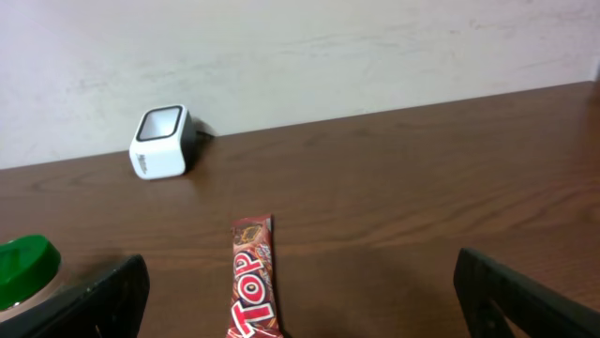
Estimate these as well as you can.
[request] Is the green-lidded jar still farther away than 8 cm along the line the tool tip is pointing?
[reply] Yes.
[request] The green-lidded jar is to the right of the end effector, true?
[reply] No.
